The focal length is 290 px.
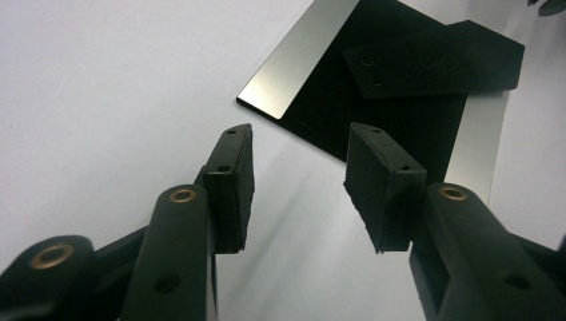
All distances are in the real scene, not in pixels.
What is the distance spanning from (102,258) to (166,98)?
0.119 m

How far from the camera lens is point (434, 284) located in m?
0.066

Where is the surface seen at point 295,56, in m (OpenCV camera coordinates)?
(0.008, -0.069, 0.192)

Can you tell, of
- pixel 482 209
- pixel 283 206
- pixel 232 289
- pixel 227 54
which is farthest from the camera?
pixel 227 54

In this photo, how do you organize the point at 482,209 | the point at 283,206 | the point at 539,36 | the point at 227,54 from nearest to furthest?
the point at 482,209, the point at 283,206, the point at 227,54, the point at 539,36

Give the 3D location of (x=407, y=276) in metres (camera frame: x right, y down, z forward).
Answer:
(0.063, 0.059, 0.147)

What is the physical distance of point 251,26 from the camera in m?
0.201

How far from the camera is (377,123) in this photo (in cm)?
17.9

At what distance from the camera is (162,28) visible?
0.186 metres

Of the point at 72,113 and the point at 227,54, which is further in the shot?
the point at 227,54

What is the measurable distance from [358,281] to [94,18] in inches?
8.61

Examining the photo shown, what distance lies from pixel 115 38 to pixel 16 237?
12.1 cm

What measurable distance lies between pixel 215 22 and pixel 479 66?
7.39 inches

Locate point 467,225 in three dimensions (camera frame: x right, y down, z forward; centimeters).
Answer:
(4.1, 1.4, 6.3)

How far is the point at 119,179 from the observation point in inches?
5.58

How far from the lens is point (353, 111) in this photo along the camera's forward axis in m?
0.180

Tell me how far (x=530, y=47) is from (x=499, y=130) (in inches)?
4.51

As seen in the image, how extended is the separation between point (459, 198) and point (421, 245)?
0.015 metres

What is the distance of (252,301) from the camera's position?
13.0cm

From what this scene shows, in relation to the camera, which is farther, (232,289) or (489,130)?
(489,130)

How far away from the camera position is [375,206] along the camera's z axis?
0.087 m

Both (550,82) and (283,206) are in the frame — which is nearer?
(283,206)

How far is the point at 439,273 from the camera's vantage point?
0.066m
